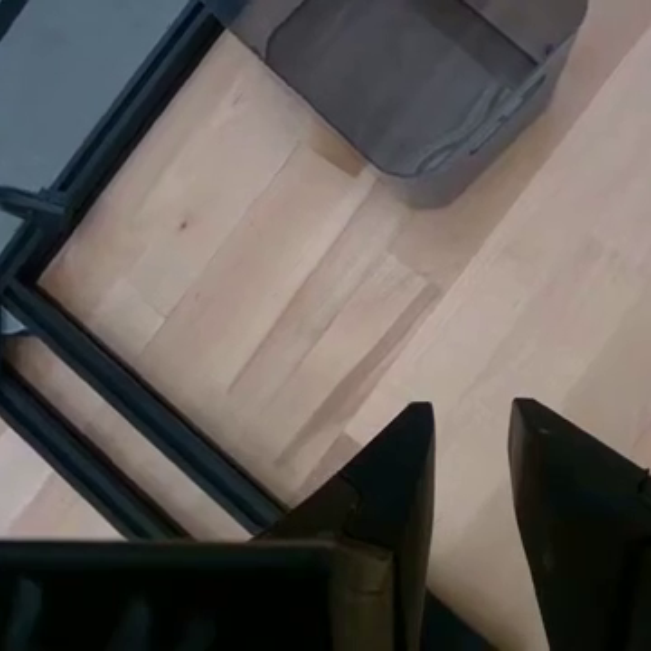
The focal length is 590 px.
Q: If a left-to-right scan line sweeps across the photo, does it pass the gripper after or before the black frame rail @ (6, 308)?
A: after
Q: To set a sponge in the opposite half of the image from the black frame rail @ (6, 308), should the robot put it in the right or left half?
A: right
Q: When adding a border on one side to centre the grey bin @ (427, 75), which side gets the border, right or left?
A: right
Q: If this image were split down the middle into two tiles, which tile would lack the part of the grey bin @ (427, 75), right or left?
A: left
